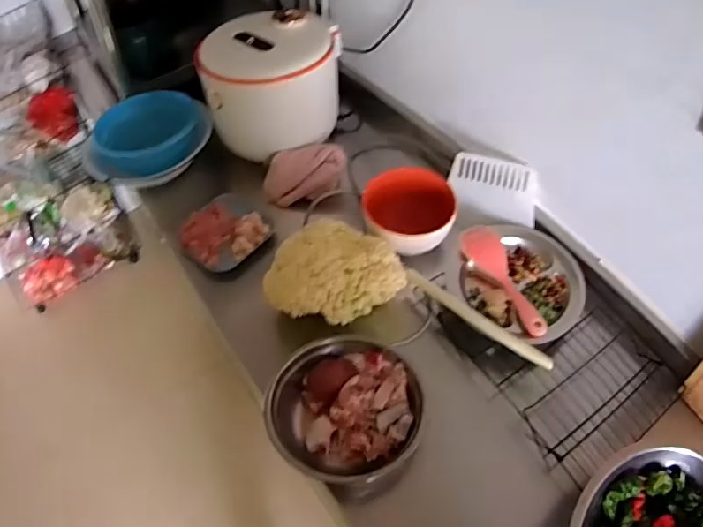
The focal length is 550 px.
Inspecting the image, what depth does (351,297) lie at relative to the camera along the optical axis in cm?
71.6

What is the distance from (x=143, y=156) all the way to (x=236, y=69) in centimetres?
25.0

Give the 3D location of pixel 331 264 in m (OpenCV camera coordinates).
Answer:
(-0.026, 0.002, 0.729)

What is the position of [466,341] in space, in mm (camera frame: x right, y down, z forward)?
(172, 117, 794)

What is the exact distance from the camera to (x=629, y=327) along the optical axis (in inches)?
30.57

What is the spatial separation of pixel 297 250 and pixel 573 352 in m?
0.442

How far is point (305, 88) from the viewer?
0.890 m

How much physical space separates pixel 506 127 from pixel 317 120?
334mm

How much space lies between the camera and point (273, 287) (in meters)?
0.745

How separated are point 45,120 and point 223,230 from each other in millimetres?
790

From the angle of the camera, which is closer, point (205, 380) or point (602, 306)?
point (602, 306)

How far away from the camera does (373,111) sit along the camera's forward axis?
1.120m

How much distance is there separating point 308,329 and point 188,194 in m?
0.390

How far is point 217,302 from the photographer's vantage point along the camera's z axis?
0.880 m

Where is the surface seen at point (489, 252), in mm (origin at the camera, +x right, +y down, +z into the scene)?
(217, -16, 836)

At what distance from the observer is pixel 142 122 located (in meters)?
0.986

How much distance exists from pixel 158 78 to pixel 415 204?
1.914 feet

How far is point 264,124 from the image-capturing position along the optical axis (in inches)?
35.68

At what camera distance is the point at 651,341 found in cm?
74.9
